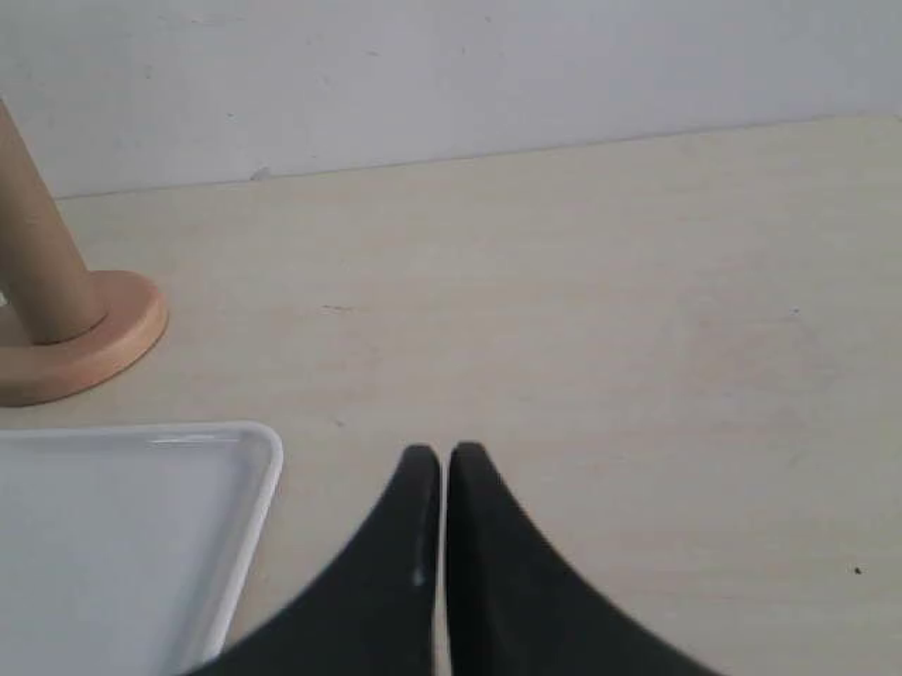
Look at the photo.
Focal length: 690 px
Operator check: the cardboard tube left or right of TCP?
1. right
2. left
2. left

What forward distance along the gripper's pointing direction separates the fingertips from the cardboard tube?
1. 69.1 inches
2. 39.1 inches
3. 12.5 inches
4. 22.1 inches
3. 12.5 inches

